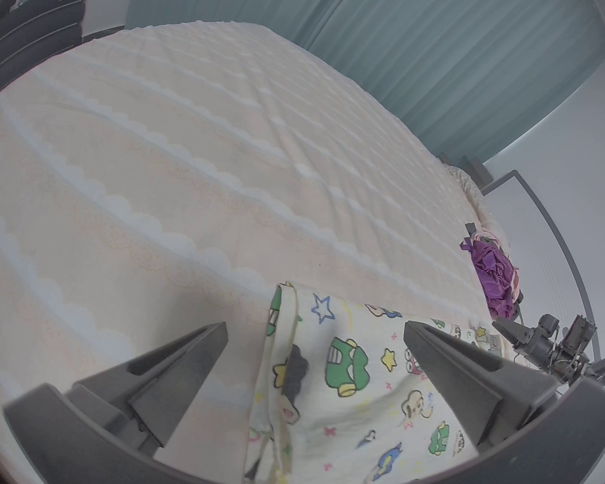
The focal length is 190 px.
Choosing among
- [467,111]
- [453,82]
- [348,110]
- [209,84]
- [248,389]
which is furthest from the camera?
[467,111]

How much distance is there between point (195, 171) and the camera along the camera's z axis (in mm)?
157

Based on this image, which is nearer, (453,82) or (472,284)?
(472,284)

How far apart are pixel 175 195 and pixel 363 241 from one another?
199 millimetres

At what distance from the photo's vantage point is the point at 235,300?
130mm

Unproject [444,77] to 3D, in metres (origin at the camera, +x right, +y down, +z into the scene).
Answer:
(0.943, -1.096, 0.839)

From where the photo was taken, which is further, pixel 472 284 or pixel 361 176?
pixel 472 284

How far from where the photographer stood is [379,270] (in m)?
0.218

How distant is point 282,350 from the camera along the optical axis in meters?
0.127

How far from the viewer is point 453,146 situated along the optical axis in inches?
50.94

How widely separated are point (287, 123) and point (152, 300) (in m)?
0.284

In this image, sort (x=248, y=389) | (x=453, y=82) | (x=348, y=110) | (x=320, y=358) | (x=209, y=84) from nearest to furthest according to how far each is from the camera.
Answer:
(x=248, y=389)
(x=320, y=358)
(x=209, y=84)
(x=348, y=110)
(x=453, y=82)

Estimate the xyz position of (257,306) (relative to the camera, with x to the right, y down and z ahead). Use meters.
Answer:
(-0.033, 0.046, 0.136)

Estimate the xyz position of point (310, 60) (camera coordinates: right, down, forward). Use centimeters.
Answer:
(2.5, -76.3, 62.4)

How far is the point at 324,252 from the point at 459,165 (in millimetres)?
2056

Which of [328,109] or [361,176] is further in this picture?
[328,109]

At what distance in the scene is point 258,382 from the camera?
11.1 centimetres

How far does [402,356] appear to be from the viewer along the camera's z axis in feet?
0.569

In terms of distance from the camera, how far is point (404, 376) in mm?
161

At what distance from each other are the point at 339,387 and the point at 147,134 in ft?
0.906

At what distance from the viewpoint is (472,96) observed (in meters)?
0.861

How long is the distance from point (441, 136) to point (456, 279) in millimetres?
1471

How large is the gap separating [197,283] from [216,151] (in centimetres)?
13.4
